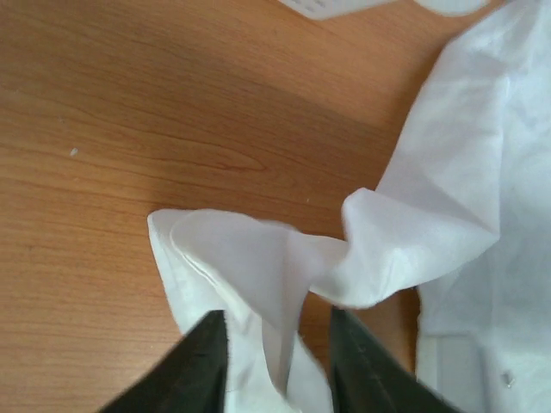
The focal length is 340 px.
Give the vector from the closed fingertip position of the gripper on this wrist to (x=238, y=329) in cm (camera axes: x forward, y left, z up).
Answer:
(11.4, 2.2, -4.1)

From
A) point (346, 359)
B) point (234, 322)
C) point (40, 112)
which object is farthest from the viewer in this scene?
point (234, 322)

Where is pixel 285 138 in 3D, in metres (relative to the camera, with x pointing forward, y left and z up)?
(0.221, -0.008, 0.045)

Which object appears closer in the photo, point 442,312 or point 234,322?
point 234,322

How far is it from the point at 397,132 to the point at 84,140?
21.1cm

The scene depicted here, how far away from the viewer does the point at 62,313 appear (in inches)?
7.01

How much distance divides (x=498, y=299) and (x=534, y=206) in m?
0.095

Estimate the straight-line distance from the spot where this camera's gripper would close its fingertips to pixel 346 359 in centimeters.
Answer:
2.6

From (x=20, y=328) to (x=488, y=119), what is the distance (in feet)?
1.096

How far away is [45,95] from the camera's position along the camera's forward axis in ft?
0.561

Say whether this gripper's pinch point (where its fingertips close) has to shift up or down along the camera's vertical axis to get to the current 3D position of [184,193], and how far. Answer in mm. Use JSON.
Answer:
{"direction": "up", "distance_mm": 43}

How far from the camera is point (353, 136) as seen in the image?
0.790 feet

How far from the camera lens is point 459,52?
26.7cm

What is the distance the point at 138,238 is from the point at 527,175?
336mm

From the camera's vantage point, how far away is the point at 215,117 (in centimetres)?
20.4

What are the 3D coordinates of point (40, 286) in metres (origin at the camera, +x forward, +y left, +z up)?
(0.174, 0.121, -0.041)

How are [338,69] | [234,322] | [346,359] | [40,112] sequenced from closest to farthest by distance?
[346,359] → [40,112] → [234,322] → [338,69]

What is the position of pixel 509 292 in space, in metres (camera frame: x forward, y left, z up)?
(0.307, -0.218, -0.078)

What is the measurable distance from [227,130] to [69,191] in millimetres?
94

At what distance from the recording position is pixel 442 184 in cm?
24.7

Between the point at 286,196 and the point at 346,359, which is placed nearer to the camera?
the point at 346,359

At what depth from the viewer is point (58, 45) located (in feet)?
0.565

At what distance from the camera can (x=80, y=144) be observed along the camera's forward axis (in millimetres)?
178

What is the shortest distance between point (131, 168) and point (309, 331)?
0.158 meters

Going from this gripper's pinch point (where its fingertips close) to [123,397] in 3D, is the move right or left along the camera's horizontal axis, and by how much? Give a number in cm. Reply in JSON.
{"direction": "left", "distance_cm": 2.5}

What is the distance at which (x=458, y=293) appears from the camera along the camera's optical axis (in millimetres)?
283

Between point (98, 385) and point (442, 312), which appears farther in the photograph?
point (442, 312)
